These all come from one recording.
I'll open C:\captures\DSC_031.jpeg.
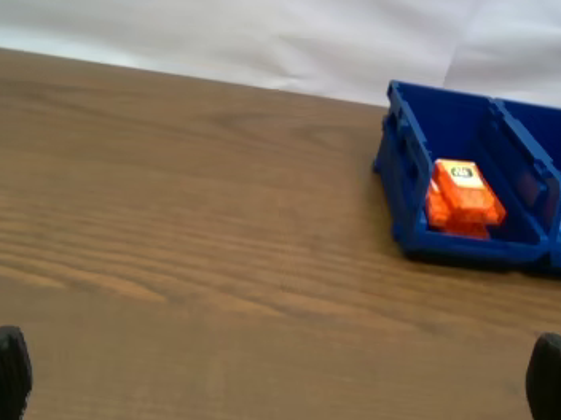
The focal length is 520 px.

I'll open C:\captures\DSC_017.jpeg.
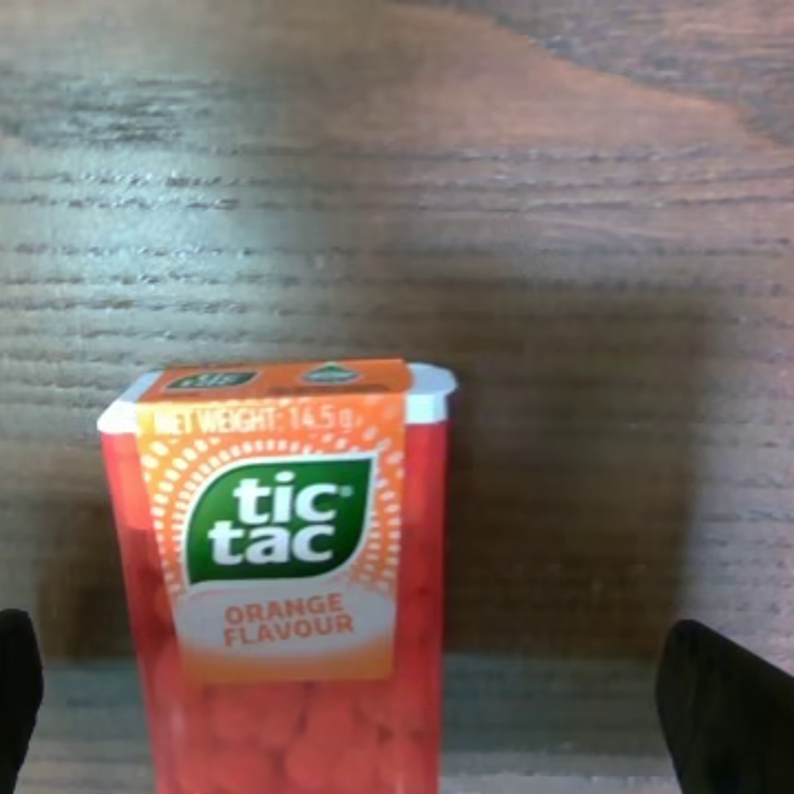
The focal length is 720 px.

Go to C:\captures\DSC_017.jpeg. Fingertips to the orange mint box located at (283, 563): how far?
0.025 m in a straight line.
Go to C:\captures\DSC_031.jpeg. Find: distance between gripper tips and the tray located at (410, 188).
About 0.316 m straight-line.
